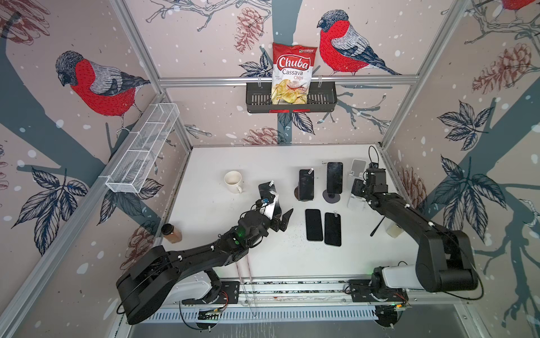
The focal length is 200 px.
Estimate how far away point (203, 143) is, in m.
1.261
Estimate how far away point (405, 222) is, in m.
0.544
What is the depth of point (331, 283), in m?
0.777
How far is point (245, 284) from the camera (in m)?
0.777
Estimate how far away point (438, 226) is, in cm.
48.5
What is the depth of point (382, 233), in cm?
89.2
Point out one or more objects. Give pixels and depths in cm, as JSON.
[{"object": "grey round base stand", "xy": [332, 198], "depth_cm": 100.4}, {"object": "white ceramic mug", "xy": [233, 178], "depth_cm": 100.2}, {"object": "purple-edged black phone", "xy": [306, 180], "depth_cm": 95.7}, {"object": "wooden base phone stand", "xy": [296, 191], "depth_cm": 102.1}, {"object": "aluminium front rail", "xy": [335, 293], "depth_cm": 75.6}, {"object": "tall black phone", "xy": [334, 181], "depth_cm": 94.3}]
